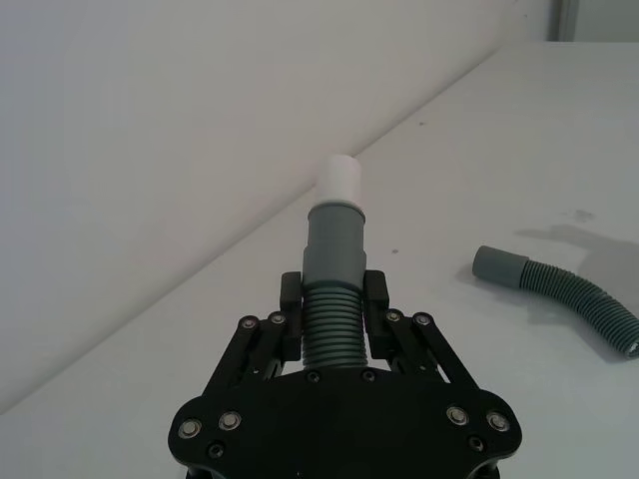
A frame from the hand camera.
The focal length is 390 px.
- What's the distance from my viewpoint to the smooth grey cuff seen at (336, 240)? Use centimetres. Roughly is fine.
- It's about 16 cm away.
- In three-dimensional space, how far apart are the smooth grey cuff seen at (336, 240) and point (166, 343)? Use centimetres. Roughly is fine.
- It's about 22 cm.
- What's the camera's distance to point (174, 40)? Use centimetres. Roughly is fine.
- Around 29 cm.
- Distance of point (68, 243) relative to point (174, 40)? Use centimetres. Roughly is fine.
- That's roughly 17 cm.
- What's the range from the camera to point (529, 355)? Use centimetres. Roughly is fine.
- Somewhere near 27 cm.
- What's the depth of point (317, 263) in this frame? Use centimetres. Roughly is fine.
- Its depth is about 16 cm.
- Kindly provide the distance between point (317, 263) and point (100, 319). Use centimetres. Roughly is fine.
- Somewhere around 26 cm.
- what depth is point (68, 243) at
Use centimetres. Roughly is fine.
- 29 cm from the camera.
